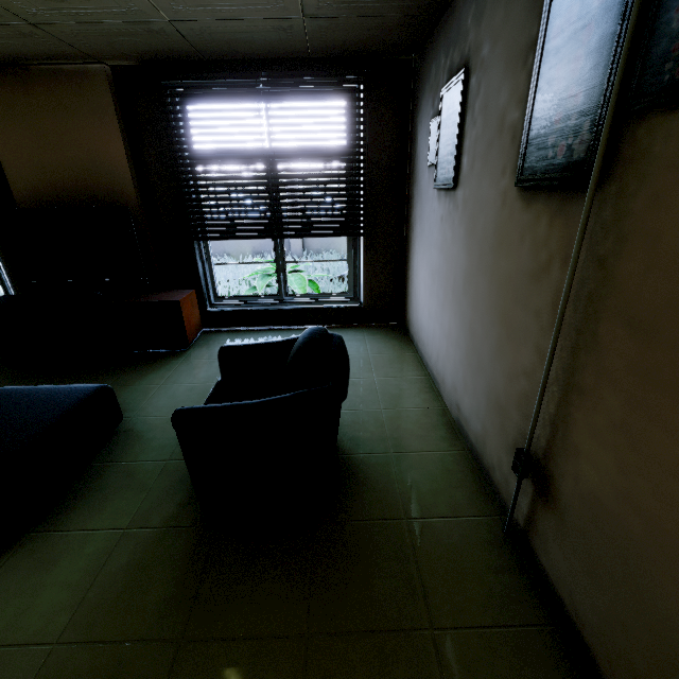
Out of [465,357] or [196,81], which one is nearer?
[465,357]

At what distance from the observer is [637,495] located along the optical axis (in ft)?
3.31

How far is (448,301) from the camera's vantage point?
104 inches

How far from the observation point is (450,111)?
2.41m

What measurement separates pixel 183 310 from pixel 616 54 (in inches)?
146

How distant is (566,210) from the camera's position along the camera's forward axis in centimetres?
128

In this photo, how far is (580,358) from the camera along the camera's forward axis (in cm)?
122

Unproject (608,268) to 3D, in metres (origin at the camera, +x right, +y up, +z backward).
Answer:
(0.86, 0.23, -1.09)

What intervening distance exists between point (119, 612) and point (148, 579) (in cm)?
14

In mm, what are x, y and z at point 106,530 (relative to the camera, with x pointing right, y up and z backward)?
(-1235, -1015, -1800)

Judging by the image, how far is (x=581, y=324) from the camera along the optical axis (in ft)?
3.98

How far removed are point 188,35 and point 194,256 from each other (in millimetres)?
2018

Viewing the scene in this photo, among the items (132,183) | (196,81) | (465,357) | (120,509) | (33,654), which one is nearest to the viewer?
(33,654)

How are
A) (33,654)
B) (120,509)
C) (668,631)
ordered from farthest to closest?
(120,509)
(33,654)
(668,631)

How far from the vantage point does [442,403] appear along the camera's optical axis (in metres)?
2.79

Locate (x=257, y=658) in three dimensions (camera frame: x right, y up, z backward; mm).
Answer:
(-313, -1212, -1291)

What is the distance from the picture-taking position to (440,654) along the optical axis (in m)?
1.29

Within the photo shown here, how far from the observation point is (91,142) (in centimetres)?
350

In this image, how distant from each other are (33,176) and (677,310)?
17.2 feet

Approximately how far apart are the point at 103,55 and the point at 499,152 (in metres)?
3.65

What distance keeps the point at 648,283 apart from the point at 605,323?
0.19 m

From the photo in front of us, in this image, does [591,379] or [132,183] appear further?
[132,183]

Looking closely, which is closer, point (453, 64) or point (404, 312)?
point (453, 64)
